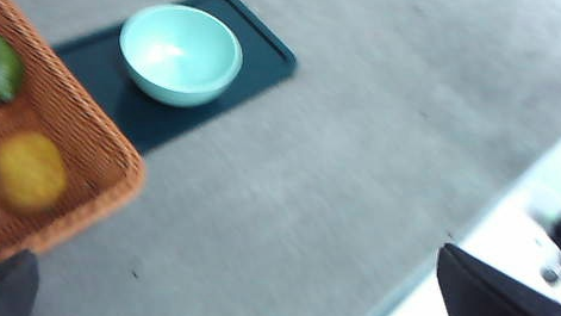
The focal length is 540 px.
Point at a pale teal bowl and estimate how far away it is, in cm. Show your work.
Position in the image: (181, 54)
Edge pixels: (138, 12), (220, 93)
Size in the image = sqrt((220 - 138)^2 + (93 - 12)^2) = 115 px
True size: about 12.2 cm
Distance from the camera = focal length * true size / size in the image = 540 * 12.2 / 115 = 57.3 cm
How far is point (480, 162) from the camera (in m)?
0.624
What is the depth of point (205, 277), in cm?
47.3
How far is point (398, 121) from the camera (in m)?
0.634
